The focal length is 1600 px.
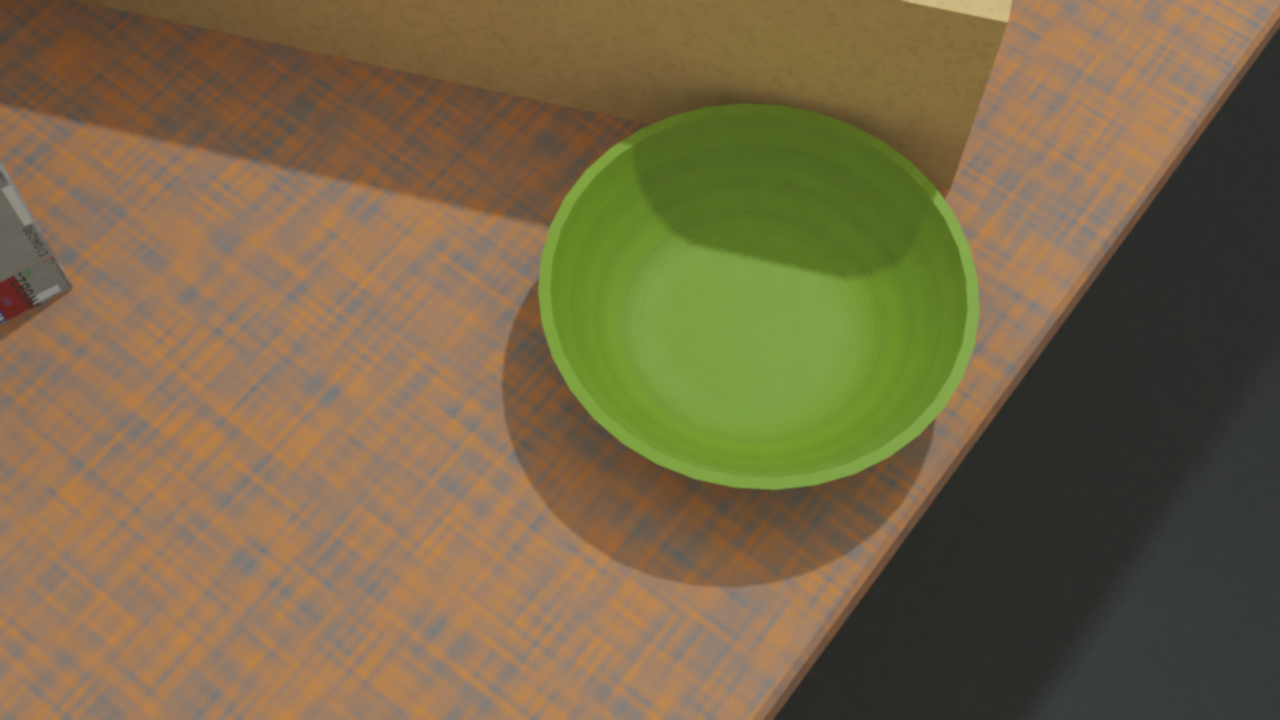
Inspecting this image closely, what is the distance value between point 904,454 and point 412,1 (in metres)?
0.18

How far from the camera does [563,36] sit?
44.0 centimetres

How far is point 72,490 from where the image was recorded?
413 millimetres

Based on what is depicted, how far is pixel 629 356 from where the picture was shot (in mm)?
426

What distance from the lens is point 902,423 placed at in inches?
15.81

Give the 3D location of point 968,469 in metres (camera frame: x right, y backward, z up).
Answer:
(0.255, -1.245, -0.085)

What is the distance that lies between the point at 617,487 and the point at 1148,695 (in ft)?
2.84

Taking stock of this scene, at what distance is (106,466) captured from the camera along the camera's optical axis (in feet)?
1.37

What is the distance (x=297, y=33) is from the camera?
0.47 metres

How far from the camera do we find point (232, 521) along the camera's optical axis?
41.0cm

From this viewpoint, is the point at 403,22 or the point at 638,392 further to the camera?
the point at 403,22

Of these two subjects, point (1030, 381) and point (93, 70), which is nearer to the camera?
point (93, 70)

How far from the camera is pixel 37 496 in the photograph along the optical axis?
1.353 ft

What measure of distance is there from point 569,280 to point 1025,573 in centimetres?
86.4

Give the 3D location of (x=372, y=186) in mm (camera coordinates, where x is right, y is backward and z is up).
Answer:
(-76, -456, 49)

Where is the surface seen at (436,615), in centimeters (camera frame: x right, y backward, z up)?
(-5.1, -40.0, -6.4)

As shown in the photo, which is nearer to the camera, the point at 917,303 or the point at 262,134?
the point at 917,303

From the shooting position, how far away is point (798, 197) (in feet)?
1.46

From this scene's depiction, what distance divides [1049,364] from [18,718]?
3.354ft

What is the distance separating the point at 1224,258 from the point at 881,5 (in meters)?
1.03

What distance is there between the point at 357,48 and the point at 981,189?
0.19 m

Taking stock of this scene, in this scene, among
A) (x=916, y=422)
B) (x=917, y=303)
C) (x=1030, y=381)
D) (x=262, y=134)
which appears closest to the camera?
(x=916, y=422)

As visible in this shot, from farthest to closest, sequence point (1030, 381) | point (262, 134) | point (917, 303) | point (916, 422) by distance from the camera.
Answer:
point (1030, 381)
point (262, 134)
point (917, 303)
point (916, 422)
